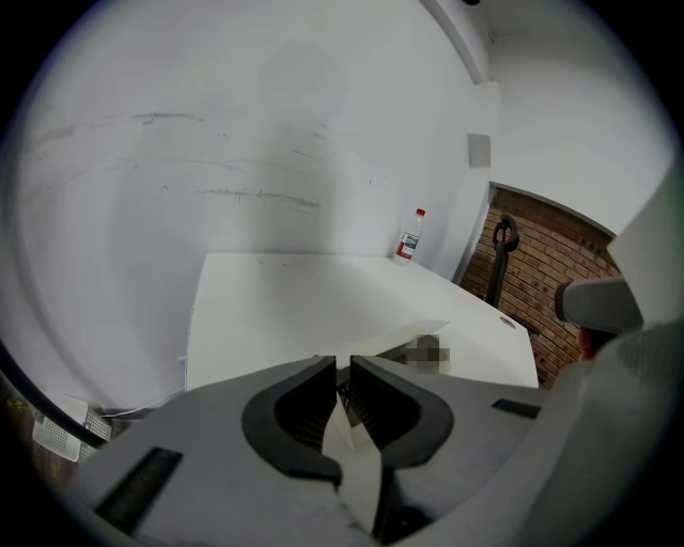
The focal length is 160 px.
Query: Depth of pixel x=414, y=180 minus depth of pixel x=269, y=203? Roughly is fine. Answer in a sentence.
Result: Measured from the camera, pixel x=414, y=180 sits behind pixel x=269, y=203 by 0.24 meters.
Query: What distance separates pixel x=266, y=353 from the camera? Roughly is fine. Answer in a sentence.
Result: From the viewpoint of this photo, pixel x=266, y=353 is 0.16 meters away.
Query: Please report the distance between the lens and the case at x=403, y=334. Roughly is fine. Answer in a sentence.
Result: In camera coordinates, the case at x=403, y=334 has a depth of 0.25 meters.
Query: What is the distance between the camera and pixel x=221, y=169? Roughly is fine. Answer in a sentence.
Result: Pixel x=221, y=169 is at a depth of 0.26 meters.
